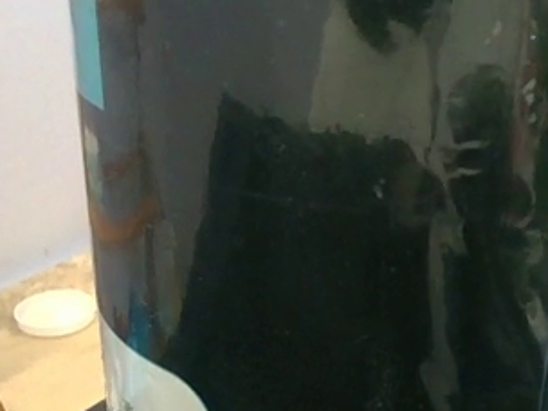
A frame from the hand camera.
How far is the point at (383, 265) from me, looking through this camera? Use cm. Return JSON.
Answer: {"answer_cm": 6.6}
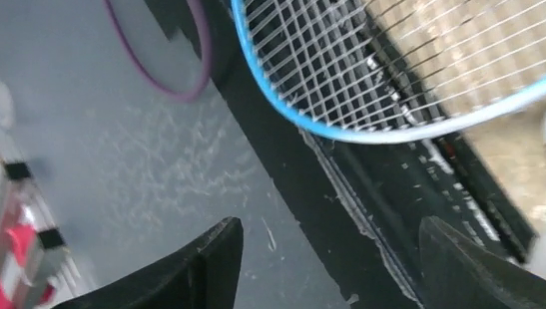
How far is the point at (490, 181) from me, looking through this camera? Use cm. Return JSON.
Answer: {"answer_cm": 20.0}
